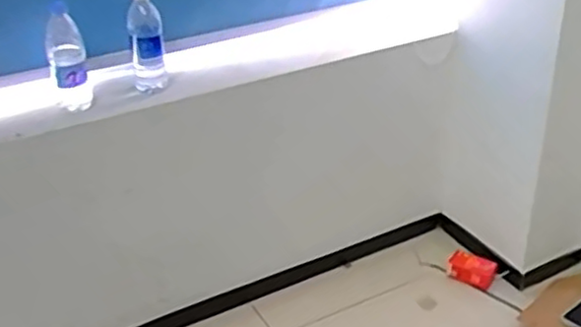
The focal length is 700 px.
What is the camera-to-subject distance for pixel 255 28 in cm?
150.1

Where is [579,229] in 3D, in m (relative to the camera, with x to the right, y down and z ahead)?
(0.654, 0.150, 1.573)

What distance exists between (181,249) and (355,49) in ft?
1.902

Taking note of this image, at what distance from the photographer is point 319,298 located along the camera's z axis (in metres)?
1.630

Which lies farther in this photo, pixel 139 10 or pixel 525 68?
pixel 525 68

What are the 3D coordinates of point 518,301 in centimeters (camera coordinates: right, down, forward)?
(52.7, 32.0, 160.2)

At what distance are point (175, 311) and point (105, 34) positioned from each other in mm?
620

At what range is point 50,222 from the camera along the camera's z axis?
4.298 feet

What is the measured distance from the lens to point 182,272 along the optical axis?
1532mm

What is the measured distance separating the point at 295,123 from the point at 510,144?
0.592 m

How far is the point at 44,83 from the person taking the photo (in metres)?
1.228

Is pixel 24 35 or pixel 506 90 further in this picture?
pixel 506 90

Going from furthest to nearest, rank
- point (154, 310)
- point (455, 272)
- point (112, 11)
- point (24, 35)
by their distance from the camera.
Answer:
point (455, 272)
point (154, 310)
point (112, 11)
point (24, 35)

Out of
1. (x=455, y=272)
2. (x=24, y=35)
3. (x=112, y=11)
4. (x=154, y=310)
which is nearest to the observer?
(x=24, y=35)

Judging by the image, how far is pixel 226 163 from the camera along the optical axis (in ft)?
4.966

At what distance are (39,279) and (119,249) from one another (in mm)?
166

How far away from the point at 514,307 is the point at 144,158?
884mm

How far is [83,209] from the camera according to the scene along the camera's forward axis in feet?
4.405

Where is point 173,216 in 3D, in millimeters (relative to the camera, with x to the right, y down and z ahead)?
(-250, 113, 1487)

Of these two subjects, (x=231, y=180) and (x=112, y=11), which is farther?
(x=231, y=180)

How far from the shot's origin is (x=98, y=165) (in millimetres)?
1316

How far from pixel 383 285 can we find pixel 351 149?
0.334 m

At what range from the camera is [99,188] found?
133.9cm
